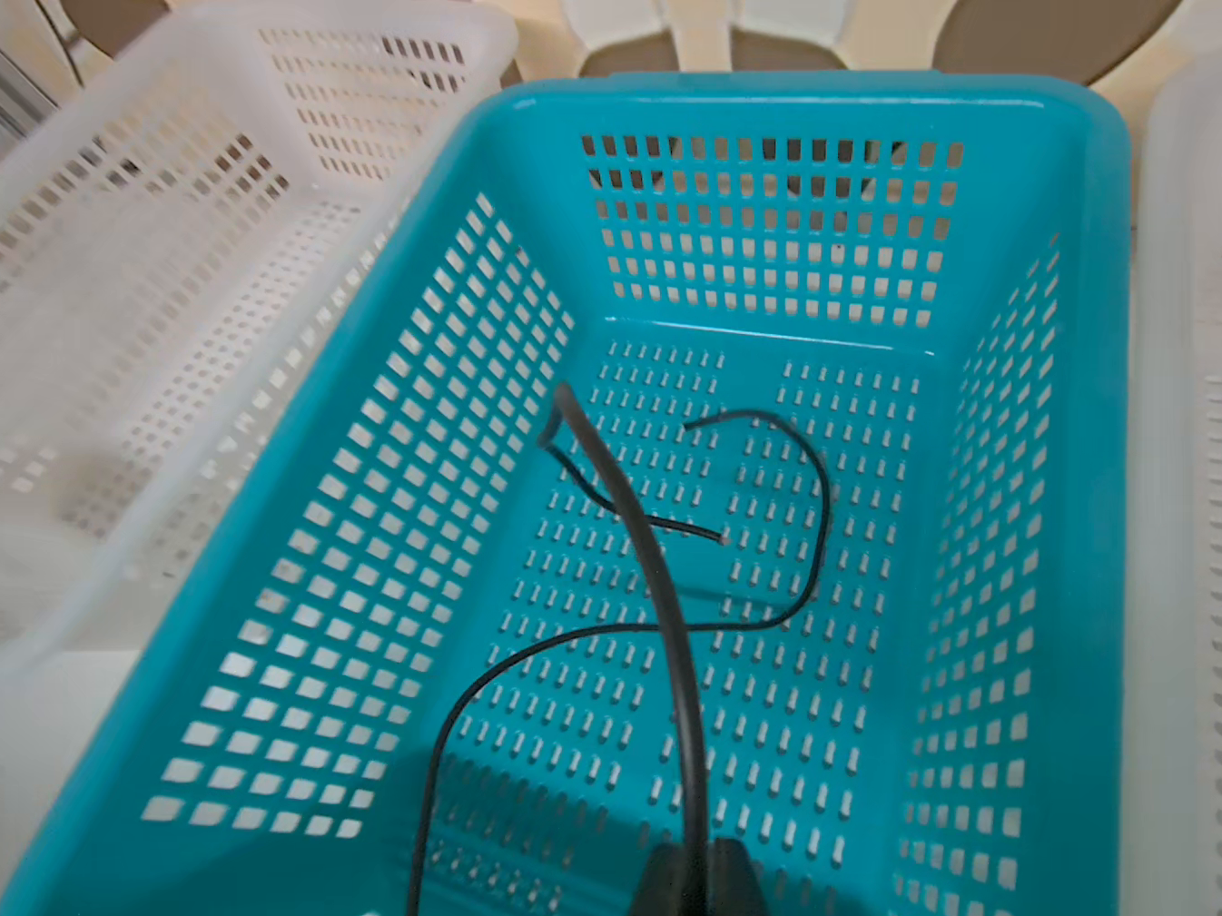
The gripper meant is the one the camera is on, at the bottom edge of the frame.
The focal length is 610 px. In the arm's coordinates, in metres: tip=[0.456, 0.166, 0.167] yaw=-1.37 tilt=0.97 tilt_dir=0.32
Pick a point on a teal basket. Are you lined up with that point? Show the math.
Teal basket: at (839, 251)
Where the gripper would land, going straight down: (760, 884)
Error right in the image ≈ 0.052 m
Error up in the image ≈ 0.242 m
Image right, in the arm's axes = (cos(yaw), sin(yaw)) = (cos(-1.37), sin(-1.37)) = (0.199, -0.980)
Image up, in the arm's axes = (-sin(yaw), cos(yaw)) = (0.980, 0.199)
Move = error right × image right + error up × image up = 0.052 × (0.199, -0.980) + 0.242 × (0.980, 0.199) = (0.248, -0.003) m
New position = tip + move = (0.456, 0.166) + (0.248, -0.003) = (0.704, 0.163) m
Distance to move = √(0.248² + (-0.003)²) = 0.248 m
Lined up (within 0.02 m)? 0.248 ≥ 0.02, so no
